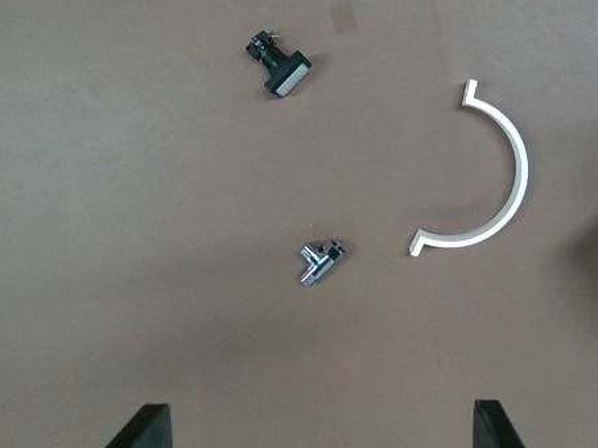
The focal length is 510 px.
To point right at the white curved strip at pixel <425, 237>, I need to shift 83 millimeters to the right and 9 millimeters up.
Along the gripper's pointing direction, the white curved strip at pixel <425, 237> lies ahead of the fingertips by 391 millimeters.
